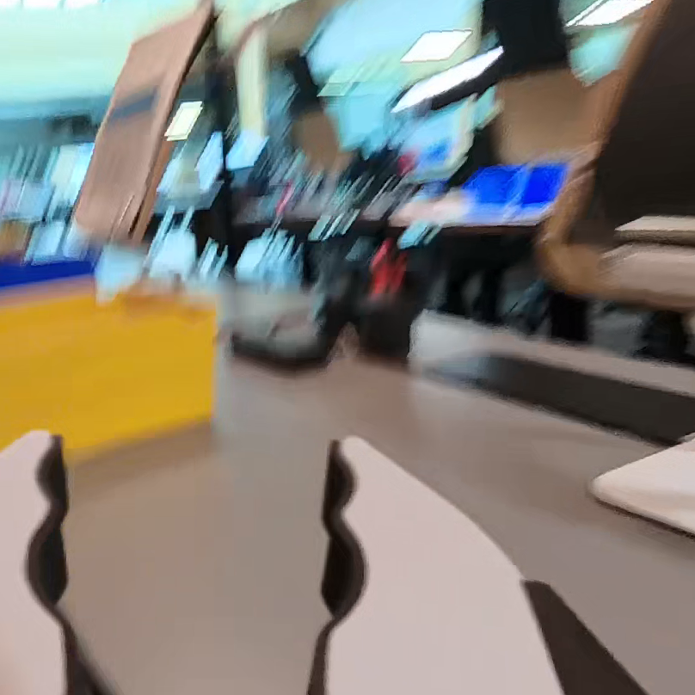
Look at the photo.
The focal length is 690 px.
Of pixel column 273, row 378 and pixel column 628, row 667, the one farther from the camera is pixel column 273, row 378.
Between pixel column 649, row 343 and pixel column 115, row 273, the lens is nearest to pixel column 115, row 273.
In this image, the depth of pixel column 132, row 366 is roughly 53 centimetres.
Pixel column 623, row 594 and pixel column 649, row 343 sit about 180 centimetres from each other.
